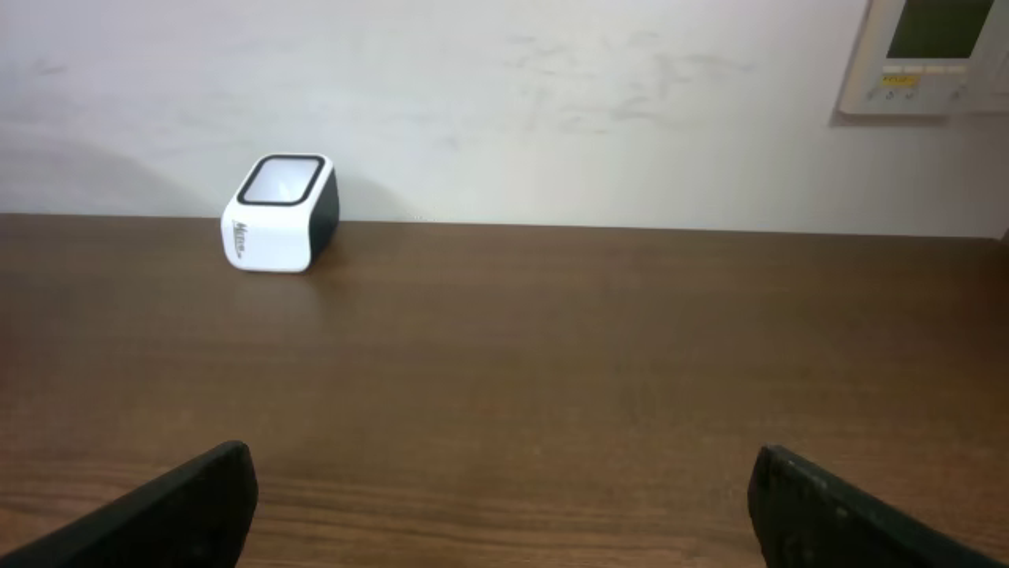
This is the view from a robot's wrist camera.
In terms of width, is the scanner seen at x=281, y=213 larger than 90 millimeters?
[A] No [B] Yes

[B] Yes

Which way must the scanner seen at x=281, y=213 move to reach the white wall panel seen at x=930, y=56, left or right?
[A] right [B] left

[A] right

The scanner seen at x=281, y=213 doesn't move. Which direction in the frame, up or down, does the white wall panel seen at x=930, y=56 have to travel to reach it?
[A] up [B] down

[B] down

